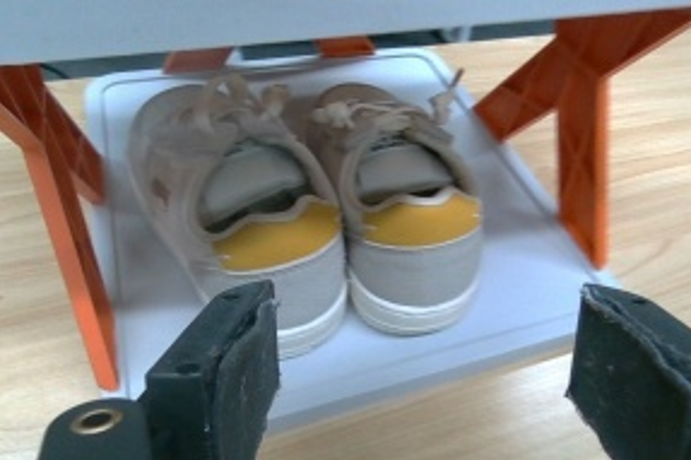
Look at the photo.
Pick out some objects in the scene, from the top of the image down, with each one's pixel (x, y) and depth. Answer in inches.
- beige shoe: [215, 167], 8.0 in
- beige shoe: [410, 205], 7.6 in

